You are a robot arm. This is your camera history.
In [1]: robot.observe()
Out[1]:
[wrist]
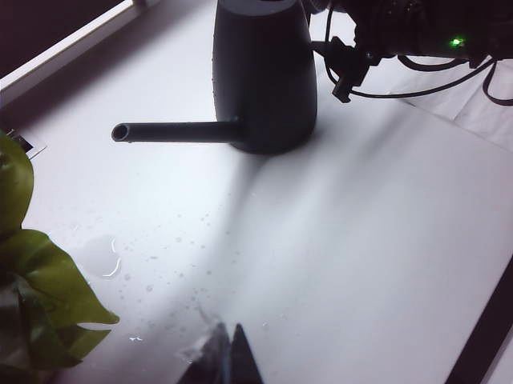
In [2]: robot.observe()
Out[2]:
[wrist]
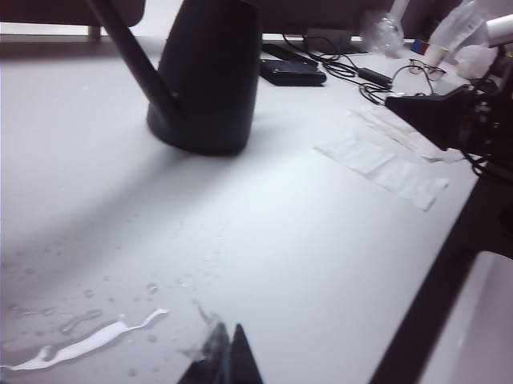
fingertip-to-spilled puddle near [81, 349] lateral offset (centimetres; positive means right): -10.1
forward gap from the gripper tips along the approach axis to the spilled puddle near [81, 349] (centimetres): 8.1
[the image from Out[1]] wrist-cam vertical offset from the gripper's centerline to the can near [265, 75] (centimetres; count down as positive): -0.2
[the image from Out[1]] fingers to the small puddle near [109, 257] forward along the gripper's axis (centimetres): 26.2
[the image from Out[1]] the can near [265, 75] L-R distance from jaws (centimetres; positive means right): 0.9
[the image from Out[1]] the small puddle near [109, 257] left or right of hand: left
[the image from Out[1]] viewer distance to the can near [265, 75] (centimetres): 38.2
